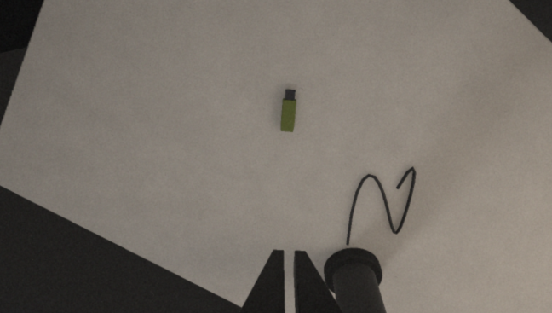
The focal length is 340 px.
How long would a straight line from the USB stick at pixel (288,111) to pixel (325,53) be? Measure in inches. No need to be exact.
3
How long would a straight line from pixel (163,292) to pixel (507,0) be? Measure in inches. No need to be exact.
62
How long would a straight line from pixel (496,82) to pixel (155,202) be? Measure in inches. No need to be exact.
19
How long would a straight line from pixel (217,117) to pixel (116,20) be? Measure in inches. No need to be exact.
6
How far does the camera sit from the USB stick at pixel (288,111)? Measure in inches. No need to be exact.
16
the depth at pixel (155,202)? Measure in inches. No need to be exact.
20
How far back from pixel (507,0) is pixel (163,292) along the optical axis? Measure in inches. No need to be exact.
45
